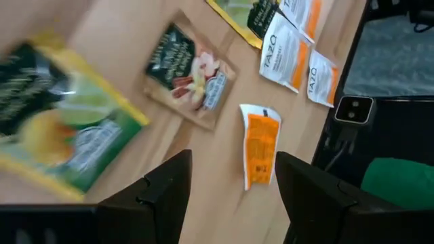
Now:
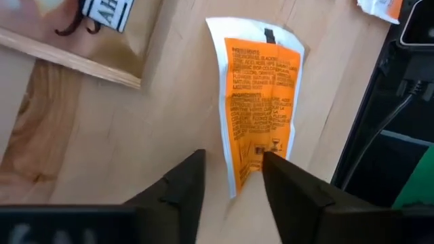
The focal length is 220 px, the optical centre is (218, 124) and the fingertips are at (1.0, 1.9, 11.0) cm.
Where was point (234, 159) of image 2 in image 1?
[247, 170]
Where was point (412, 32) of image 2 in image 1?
[341, 113]
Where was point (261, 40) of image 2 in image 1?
[262, 114]
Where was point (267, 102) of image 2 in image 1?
[263, 144]
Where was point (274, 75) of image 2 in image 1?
[267, 131]
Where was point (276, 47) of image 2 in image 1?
[268, 118]
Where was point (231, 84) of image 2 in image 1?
[249, 134]
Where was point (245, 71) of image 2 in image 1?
[255, 129]
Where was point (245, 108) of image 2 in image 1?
[254, 145]
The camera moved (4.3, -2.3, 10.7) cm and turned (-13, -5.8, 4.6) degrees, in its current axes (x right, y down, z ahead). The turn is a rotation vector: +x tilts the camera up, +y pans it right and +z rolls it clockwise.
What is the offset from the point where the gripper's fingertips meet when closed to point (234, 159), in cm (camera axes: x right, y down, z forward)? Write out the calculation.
In image 1: (247, 170)
Lens distortion: small
Without the rotation = (247, 170) rotated by (13, 5.8, -4.6) degrees = (271, 116)
Shift in y = 116 - 159 = -43 px
Pixels from centre = 116 - 124 = -8 px
Depth = (focal length * move down - pixels from centre * move ahead) / shift = (220 * (-2.3) - (-8) * 10.7) / (-43) = (-506 - (-85.6)) / (-43) = -420.4 / (-43) = 9.8 cm
Right of the camera = (x - centre x) * depth / focal length = (234 - 218) * 9.8 / 220 = 0.7 cm
Down from the camera = (y - centre y) * depth / focal length = (159 - 124) * 9.8 / 220 = 1.6 cm
Offset = (right, down, depth) - fingertips = (0.7, 1.6, 9.8) - (1.0, 1.9, 11.0) = (-0.3, -0.3, -1.2) cm
Between the fingers? yes
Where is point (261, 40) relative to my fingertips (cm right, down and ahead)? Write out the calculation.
In image 1: (262, 114)
Lens distortion: small, but there's too little parallax to triangulate reliably
Estimated depth ≈ 10.4 cm
Right of the camera = (x - centre x) * depth / focal length = (261 - 218) * 10.4 / 220 = 2.0 cm
Down from the camera = (y - centre y) * depth / focal length = (40 - 124) * 10.4 / 220 = -4.0 cm
Offset = (right, down, depth) - fingertips = (2.0, -4.0, 10.4) - (1.0, 1.9, 11.0) = (1.0, -5.9, -0.6) cm
Between the fingers? no
